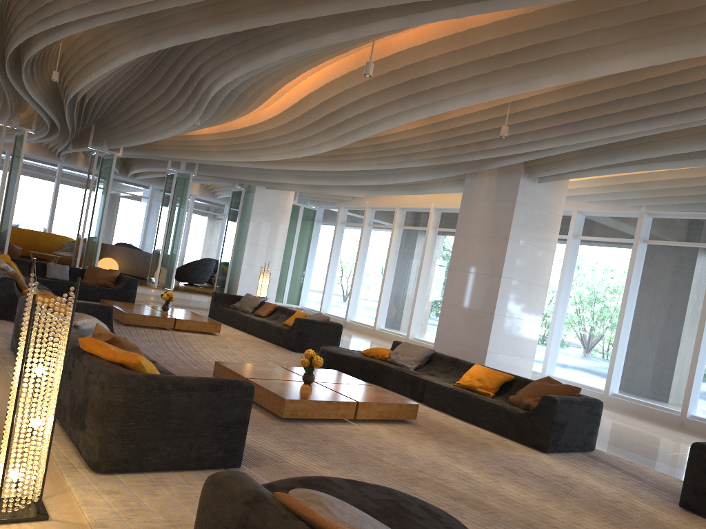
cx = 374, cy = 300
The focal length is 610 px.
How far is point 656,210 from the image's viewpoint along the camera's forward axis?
34.6 feet

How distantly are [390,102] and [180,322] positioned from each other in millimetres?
4921

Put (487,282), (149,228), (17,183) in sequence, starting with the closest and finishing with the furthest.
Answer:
(487,282), (17,183), (149,228)

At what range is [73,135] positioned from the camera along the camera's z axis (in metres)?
15.2

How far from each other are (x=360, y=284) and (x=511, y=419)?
1121 cm

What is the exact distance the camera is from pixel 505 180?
10.1 m

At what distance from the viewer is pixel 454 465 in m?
5.08

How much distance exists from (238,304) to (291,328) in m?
2.99

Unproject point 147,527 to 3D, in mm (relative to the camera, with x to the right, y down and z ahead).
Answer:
(-1096, 1100, 2953)

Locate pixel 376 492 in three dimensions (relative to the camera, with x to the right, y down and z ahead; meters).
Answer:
(0.01, 0.98, 3.11)

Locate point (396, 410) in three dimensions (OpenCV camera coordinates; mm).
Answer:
(229, 1121, 6200)

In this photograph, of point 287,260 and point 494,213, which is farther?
point 287,260

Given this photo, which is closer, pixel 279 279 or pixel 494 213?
pixel 494 213

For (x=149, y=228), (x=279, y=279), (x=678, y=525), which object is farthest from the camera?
(x=149, y=228)

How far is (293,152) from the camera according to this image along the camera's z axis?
39.2ft

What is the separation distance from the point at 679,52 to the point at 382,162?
6846 mm

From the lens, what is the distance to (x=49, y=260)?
19396 millimetres

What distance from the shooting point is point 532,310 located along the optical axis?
10480 millimetres

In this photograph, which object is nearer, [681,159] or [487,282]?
[681,159]

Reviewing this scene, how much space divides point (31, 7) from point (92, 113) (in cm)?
776

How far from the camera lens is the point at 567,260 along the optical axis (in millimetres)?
11840

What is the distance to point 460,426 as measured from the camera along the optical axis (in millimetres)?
6726

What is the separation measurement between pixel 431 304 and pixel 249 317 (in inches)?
200
